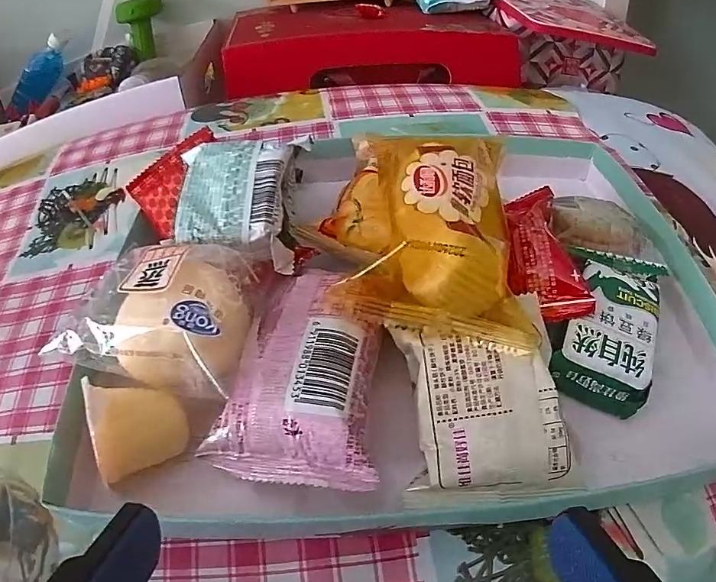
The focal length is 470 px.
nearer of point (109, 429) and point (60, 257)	point (109, 429)
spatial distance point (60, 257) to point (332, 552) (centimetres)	26.6
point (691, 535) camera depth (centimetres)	13.3
